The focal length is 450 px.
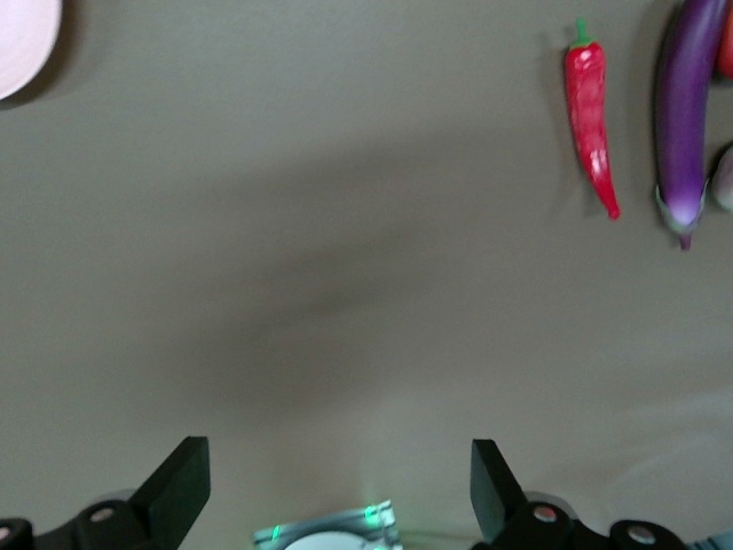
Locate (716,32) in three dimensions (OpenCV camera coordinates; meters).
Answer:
(0.291, -0.208, 0.372)

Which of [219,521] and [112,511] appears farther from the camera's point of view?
[219,521]

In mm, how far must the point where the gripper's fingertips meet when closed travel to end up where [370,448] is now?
419

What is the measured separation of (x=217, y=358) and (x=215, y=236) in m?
0.138

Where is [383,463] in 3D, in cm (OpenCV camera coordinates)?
(1.7, 23.6, 56.9)

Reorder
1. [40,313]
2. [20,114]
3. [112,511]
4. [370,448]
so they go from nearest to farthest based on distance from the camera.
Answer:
[112,511], [20,114], [40,313], [370,448]

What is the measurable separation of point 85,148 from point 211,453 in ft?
1.177

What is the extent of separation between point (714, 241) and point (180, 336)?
59.4 cm

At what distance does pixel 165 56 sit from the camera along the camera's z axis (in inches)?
14.16

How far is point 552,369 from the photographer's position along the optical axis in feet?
1.766

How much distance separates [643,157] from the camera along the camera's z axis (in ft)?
1.458

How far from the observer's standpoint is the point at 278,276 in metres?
0.449

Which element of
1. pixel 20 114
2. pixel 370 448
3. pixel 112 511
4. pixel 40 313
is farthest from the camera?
pixel 370 448

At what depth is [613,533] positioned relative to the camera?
9.9cm

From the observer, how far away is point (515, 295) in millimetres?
490

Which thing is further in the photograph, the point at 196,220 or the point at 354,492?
the point at 354,492

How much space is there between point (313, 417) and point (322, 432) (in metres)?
0.026

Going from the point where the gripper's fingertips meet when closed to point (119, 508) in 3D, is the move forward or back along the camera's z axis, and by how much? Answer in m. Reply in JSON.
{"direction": "back", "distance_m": 0.058}

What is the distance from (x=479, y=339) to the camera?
50.8cm

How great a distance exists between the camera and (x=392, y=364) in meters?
0.508

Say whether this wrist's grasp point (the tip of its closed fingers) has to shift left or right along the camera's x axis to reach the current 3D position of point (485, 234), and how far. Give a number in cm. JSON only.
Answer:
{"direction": "right", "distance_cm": 12.8}

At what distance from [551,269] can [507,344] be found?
99 mm

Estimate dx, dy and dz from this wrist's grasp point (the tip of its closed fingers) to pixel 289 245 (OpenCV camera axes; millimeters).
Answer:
(-69, -96, 272)

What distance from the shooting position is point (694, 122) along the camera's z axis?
40.8 centimetres

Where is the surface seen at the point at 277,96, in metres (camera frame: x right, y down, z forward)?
(-0.080, -0.158, 0.381)

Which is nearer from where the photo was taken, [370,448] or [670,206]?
[670,206]

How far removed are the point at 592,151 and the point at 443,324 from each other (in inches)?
8.95
